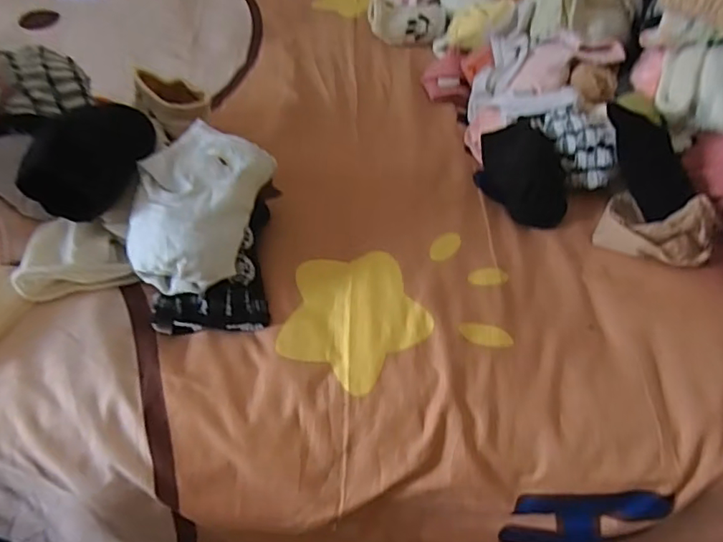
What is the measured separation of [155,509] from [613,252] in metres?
0.402

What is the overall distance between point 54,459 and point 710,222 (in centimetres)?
51.5

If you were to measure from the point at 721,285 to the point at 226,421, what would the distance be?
1.284 ft

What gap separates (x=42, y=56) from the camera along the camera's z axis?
1.416 ft

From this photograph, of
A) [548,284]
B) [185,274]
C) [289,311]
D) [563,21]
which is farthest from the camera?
[563,21]

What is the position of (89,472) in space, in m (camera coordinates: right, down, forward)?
(-0.172, 0.127, 0.357)

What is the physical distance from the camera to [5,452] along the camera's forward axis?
0.346 meters

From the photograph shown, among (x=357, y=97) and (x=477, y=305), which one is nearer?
(x=477, y=305)

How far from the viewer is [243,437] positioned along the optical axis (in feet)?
1.162

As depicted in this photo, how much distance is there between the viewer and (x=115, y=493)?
368mm

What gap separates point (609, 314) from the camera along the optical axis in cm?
41.5

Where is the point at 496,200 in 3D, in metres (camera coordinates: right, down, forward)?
(0.123, -0.064, 0.503)

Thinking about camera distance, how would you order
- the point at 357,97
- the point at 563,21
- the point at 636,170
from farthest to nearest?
the point at 357,97 > the point at 563,21 > the point at 636,170

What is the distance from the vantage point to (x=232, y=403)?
357 millimetres

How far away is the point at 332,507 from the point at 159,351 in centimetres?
15.3

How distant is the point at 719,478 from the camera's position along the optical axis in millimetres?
373

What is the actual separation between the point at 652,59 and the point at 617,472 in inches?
14.92

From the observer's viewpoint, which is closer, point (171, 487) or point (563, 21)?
point (171, 487)

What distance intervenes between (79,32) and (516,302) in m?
0.583

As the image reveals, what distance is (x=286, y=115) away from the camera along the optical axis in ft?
1.836

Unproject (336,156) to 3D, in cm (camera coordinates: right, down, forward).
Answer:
(-2.4, -10.9, 52.5)

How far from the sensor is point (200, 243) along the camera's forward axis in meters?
0.355

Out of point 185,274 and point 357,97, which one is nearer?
point 185,274
